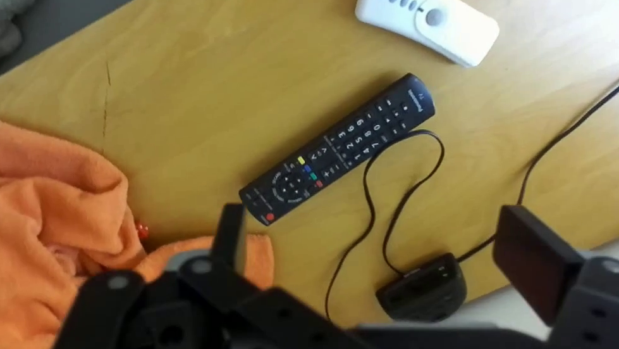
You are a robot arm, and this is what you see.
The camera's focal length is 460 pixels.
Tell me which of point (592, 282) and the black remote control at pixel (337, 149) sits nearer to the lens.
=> Point (592, 282).
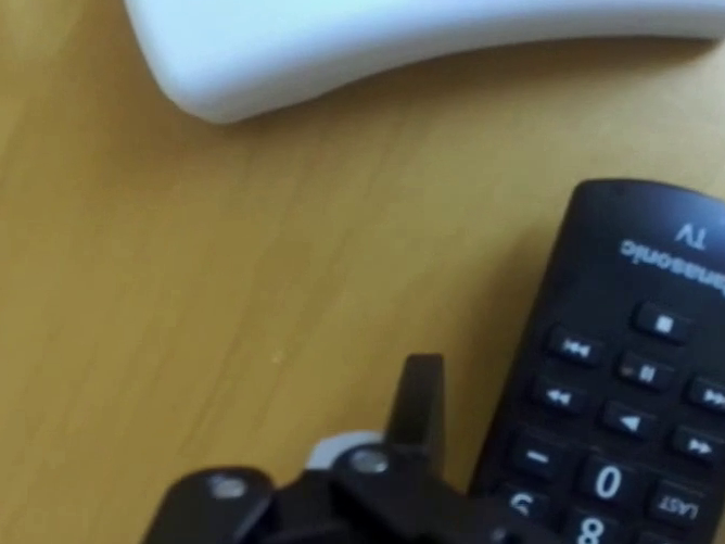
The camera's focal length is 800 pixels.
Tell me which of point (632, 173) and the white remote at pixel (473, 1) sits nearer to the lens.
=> The white remote at pixel (473, 1).
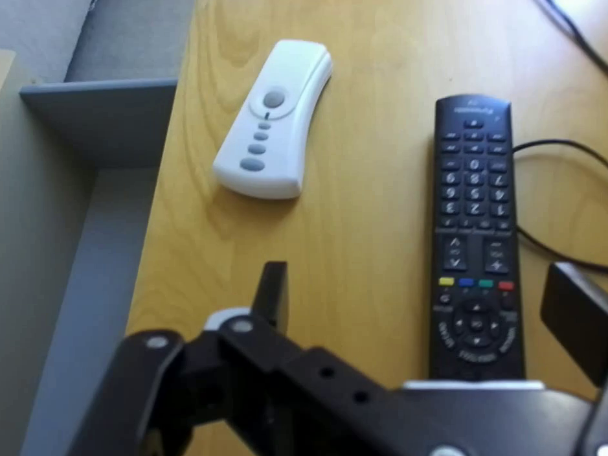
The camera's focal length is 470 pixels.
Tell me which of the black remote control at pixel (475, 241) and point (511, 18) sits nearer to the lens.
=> The black remote control at pixel (475, 241).
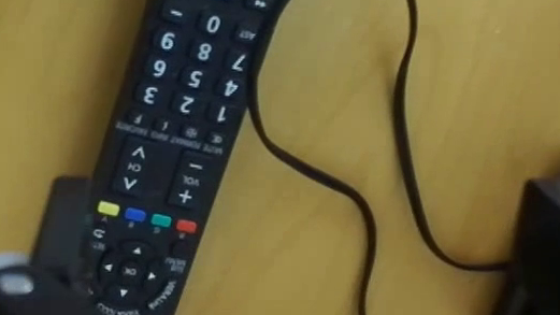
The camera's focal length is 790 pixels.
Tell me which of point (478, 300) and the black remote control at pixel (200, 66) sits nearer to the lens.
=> The black remote control at pixel (200, 66).
